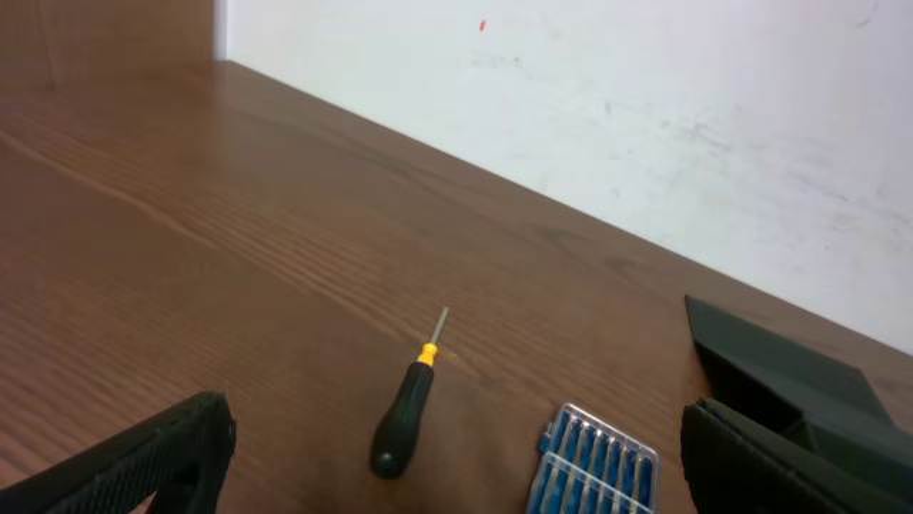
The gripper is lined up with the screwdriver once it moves 3.4 centimetres left and 12.6 centimetres down.
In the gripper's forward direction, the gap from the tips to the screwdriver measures 11.8 centimetres.
